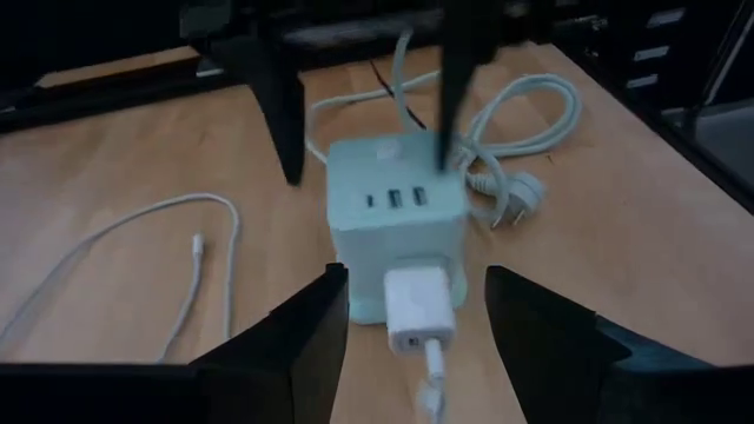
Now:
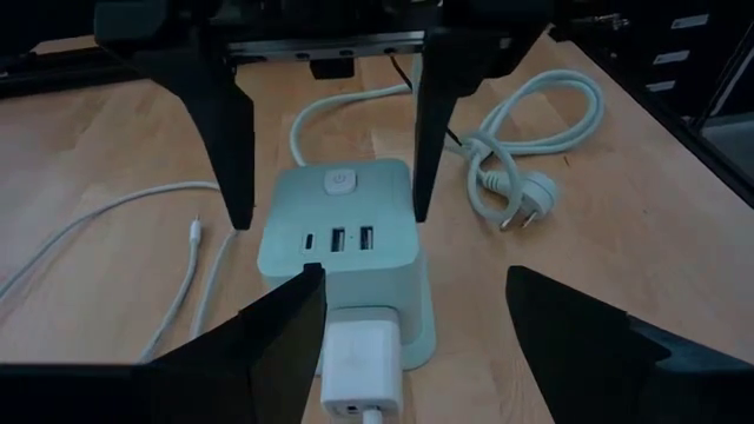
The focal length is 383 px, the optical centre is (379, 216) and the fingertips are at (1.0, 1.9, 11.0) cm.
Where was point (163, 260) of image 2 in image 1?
[168, 275]
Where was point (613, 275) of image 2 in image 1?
[596, 266]
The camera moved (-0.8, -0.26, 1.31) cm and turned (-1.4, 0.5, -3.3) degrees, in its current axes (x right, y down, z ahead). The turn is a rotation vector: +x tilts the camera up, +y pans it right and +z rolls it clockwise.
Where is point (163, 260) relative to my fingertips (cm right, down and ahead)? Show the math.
Match in image 1: (168, 275)
Lens distortion: small
With the camera's turn undone = (168, 275) rotated by (1.4, -0.5, 3.3) degrees = (161, 253)
Parallax in y = 253 - 260 = -7 px, too small to triangulate
Depth ≈ 27.7 cm
Right of the camera ≈ -15.8 cm
Down from the camera ≈ 3.3 cm
Offset = (right, down, depth) - fingertips = (-15.8, 3.3, 27.7) - (1.0, 1.9, 11.0) = (-16.8, 1.4, 16.7) cm
Between the fingers? no
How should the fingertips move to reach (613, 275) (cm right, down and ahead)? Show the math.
Match in image 1: (596, 266)
Lens distortion: small
With the camera's turn undone = (596, 266) rotated by (1.4, -0.5, 3.3) degrees = (588, 268)
Parallax in x = 588 - 613 = -25 px
Pixels from centre = 588 - 379 = 209 px
Depth = (focal length * move right - pixels from centre * move ahead) / parallax = (383 * (-0.8) - 209 * 1.31) / (-25) = (-306.4 - 273.79) / (-25) = -580.19 / (-25) = 23.2 cm
Right of the camera = (x - centre x) * depth / focal length = (613 - 379) * 23.2 / 383 = 14.2 cm
Down from the camera = (y - centre y) * depth / focal length = (275 - 216) * 23.2 / 383 = 3.6 cm
Offset = (right, down, depth) - fingertips = (14.2, 3.6, 23.2) - (1.0, 1.9, 11.0) = (13.2, 1.7, 12.2) cm
Between the fingers? no
